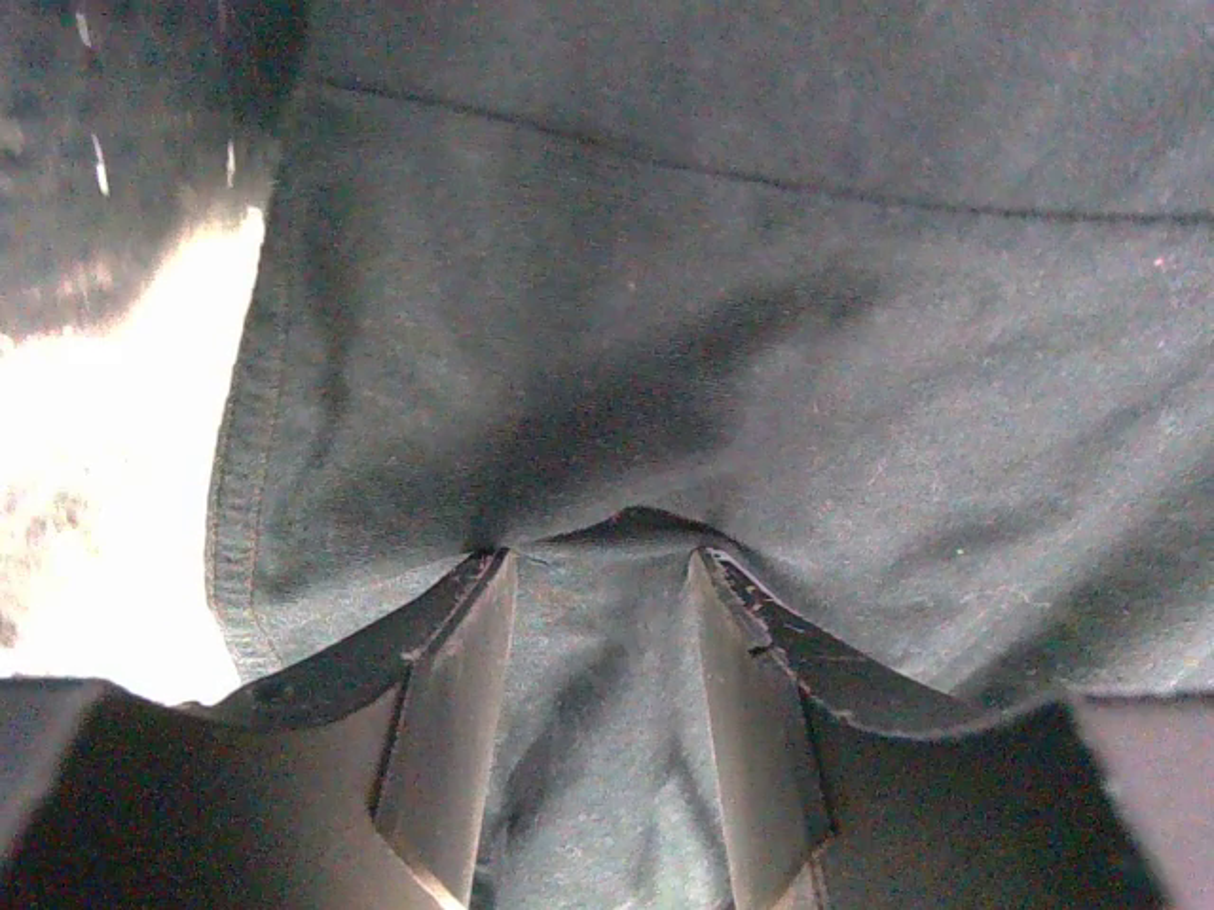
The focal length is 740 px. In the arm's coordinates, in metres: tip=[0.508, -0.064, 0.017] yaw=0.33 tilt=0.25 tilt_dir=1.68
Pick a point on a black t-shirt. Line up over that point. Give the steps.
Black t-shirt: at (759, 342)
Spot straight below the gripper: (600, 557)
Gap right in the image ≈ 0.026 m
Gap up in the image ≈ 0.048 m
Image right, in the arm's axes = (cos(yaw), sin(yaw)) = (cos(0.33), sin(0.33)) = (0.946, 0.324)
Image up, in the arm's axes = (-sin(yaw), cos(yaw)) = (-0.324, 0.946)
Move = gap right × image right + gap up × image up = 0.026 × (0.946, 0.324) + 0.048 × (-0.324, 0.946) = (0.009, 0.054) m
New position = tip + move = (0.508, -0.064) + (0.009, 0.054) = (0.517, -0.010) m
Distance to move = √(0.009² + 0.054²) = 0.055 m
Lined up before the move (within 0.02 m)? 0.055 ≥ 0.02, so no
